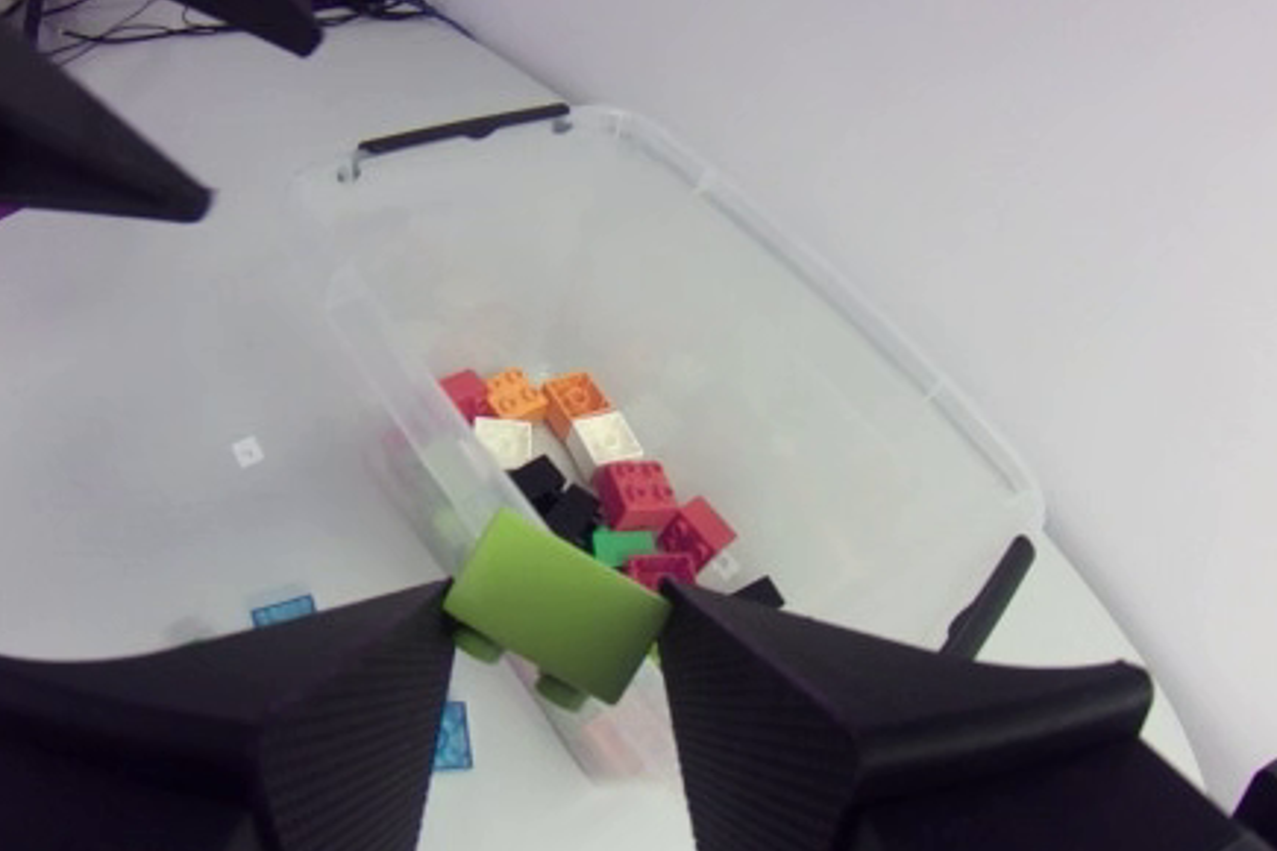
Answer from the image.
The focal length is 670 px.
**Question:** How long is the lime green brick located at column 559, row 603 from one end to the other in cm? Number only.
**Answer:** 3.2

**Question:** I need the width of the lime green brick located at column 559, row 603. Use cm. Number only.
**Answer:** 1.9

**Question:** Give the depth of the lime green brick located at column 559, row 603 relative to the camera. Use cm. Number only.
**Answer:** 9.9

